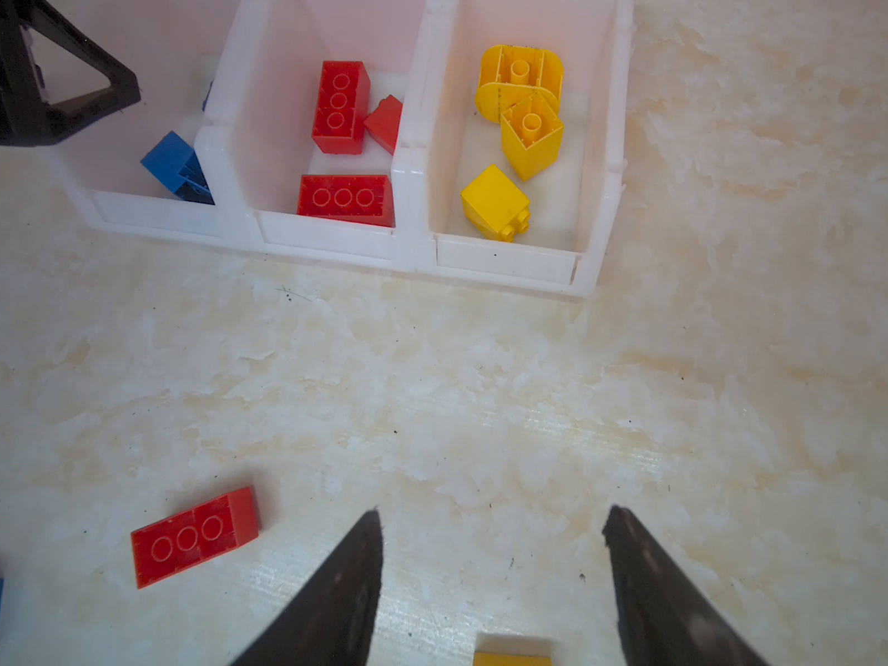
[request] With zero at the image's left edge, would a horizontal ruler reading at the glossy red square plastic brick at (202,533) exceed one at the yellow lego at (495,202)?
[reply] no
[request] To stop the glossy red square plastic brick at (202,533) from being pushed sideways into the oblong red plastic lego brick at (336,197), which side of the glossy red square plastic brick at (202,533) should a stopper go on, right or left, as the camera sees it?
[reply] right
[request] If the gripper were lined up over the yellow lego at (495,202) but meant to reach the oblong red plastic lego brick at (336,197), which way should it shift in the image, left or right?
[reply] left
